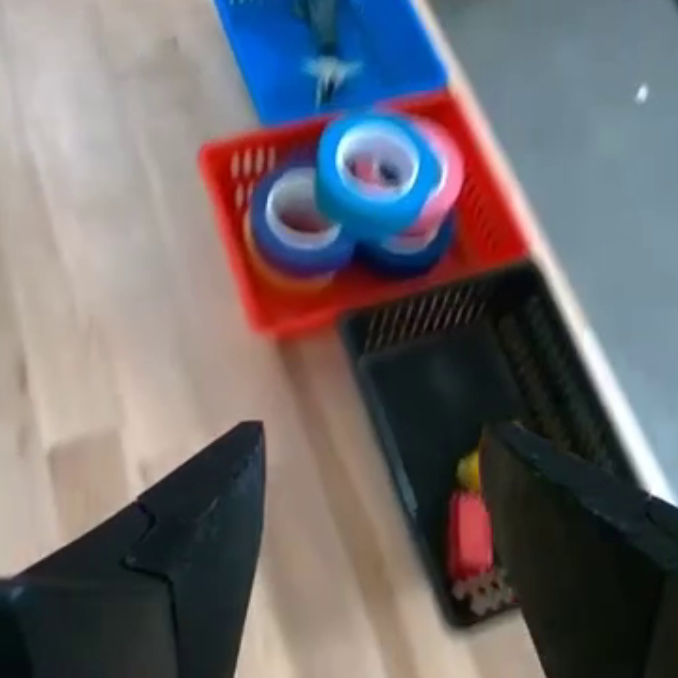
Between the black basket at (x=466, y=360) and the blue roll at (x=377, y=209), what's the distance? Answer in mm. Approx. 107 mm.
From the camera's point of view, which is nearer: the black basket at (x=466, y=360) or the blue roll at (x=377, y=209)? The blue roll.
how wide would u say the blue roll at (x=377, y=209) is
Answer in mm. Approx. 63 mm.
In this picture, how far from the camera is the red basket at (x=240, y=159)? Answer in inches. Approx. 13.1 in.
